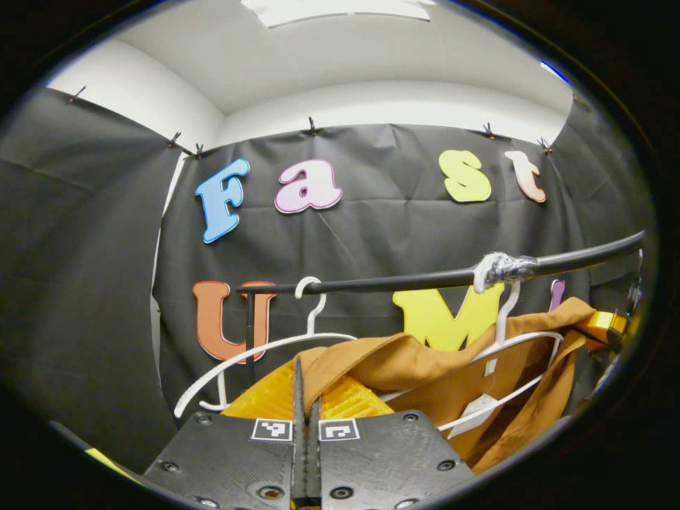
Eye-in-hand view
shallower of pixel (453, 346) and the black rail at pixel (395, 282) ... the black rail at pixel (395, 282)
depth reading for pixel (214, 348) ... 534mm
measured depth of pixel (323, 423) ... 61mm
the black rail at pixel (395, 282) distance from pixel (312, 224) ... 455mm
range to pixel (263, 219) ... 642mm
